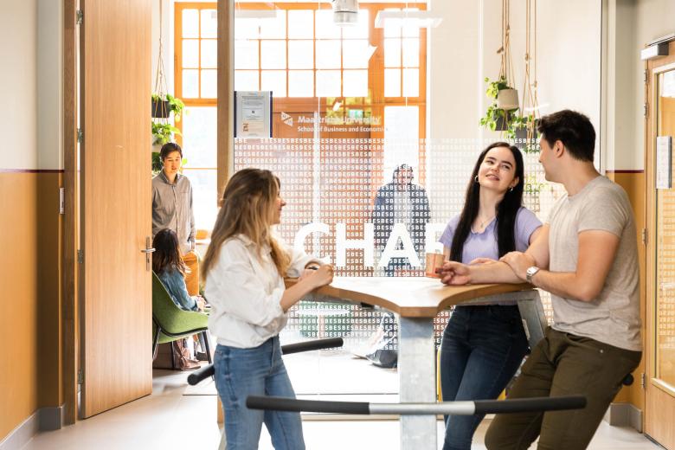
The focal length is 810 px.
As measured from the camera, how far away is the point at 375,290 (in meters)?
2.36

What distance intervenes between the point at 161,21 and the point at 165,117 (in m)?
1.90

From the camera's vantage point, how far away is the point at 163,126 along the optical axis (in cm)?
709

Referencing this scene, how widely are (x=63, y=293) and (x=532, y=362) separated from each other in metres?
2.79

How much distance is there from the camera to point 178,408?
15.9 feet

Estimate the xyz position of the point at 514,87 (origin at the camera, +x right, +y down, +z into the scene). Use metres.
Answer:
(1.00, -0.77, 4.55)

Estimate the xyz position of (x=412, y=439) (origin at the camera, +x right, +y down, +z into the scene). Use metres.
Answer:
(0.19, 0.54, 2.03)

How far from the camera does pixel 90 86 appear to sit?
447 centimetres

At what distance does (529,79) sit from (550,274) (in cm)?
246

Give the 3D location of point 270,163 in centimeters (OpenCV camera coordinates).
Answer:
(-38, -35, 455)

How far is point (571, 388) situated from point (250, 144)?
105 inches

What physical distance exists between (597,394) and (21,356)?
114 inches

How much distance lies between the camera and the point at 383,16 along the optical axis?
456cm

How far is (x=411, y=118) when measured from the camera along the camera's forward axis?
4.54 metres

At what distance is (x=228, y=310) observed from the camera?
7.70ft

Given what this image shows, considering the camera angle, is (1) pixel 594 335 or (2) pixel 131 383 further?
(2) pixel 131 383

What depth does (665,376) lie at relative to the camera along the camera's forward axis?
13.8ft

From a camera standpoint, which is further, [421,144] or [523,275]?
[421,144]

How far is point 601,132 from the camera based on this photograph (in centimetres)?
457

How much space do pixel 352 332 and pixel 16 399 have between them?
1.80m

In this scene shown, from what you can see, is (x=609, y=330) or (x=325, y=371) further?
(x=325, y=371)
